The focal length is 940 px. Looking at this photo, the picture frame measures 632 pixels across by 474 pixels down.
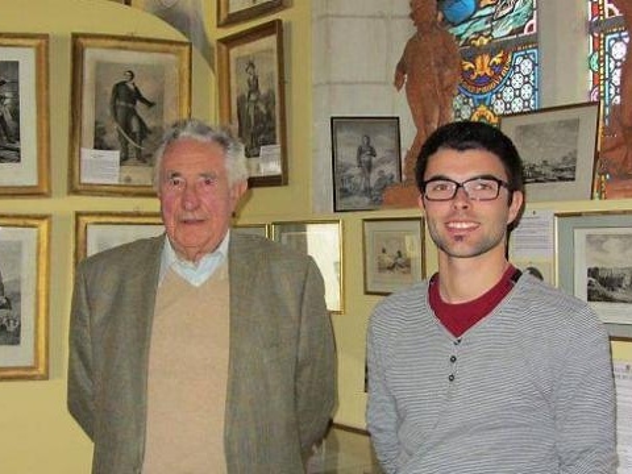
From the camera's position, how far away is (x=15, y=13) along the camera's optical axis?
3384 mm

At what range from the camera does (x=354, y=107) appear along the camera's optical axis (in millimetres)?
3722

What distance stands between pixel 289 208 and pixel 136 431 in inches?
71.5

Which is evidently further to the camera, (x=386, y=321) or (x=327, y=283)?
(x=327, y=283)

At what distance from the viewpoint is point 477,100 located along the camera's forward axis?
3739 millimetres

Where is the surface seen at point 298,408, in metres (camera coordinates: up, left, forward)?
(-0.44, 0.05, 2.43)

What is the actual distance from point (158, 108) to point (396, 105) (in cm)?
94

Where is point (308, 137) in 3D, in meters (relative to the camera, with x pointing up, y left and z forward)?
(0.40, 0.03, 3.77)

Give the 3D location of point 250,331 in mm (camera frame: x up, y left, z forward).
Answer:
(-221, 153, 2216)

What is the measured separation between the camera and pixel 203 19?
4.32 metres

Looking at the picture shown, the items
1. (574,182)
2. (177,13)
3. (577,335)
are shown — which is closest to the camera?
(577,335)

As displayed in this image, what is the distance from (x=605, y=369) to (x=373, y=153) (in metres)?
2.18

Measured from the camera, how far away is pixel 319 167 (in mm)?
3730

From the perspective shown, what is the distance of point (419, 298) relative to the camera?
1801 mm

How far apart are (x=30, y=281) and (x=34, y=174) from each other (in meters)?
0.38

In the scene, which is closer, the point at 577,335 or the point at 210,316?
the point at 577,335

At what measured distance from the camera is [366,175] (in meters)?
3.67

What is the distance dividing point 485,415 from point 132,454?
2.99ft

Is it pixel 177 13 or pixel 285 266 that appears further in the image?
pixel 177 13

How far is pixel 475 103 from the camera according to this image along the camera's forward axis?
3.74 meters

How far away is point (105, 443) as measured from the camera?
224cm

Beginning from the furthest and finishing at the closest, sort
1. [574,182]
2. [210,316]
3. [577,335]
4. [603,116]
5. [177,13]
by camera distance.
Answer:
[177,13] > [603,116] > [574,182] > [210,316] > [577,335]

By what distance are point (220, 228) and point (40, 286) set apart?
1.36m
